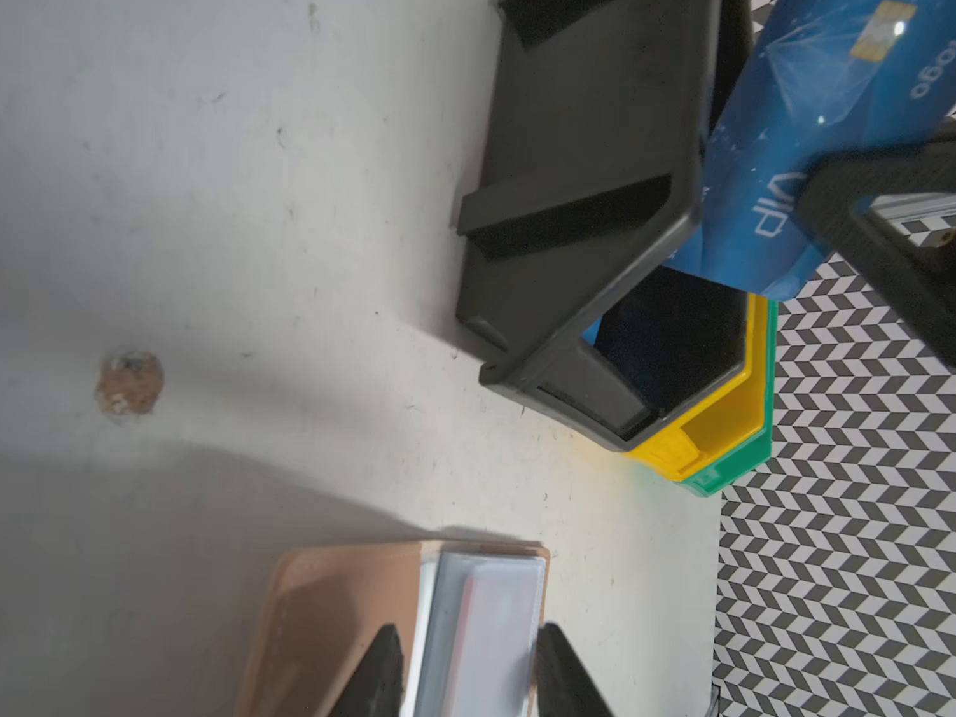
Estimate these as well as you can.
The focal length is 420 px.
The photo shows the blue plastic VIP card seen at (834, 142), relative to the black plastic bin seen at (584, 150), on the right.
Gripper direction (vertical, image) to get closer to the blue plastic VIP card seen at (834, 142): up.
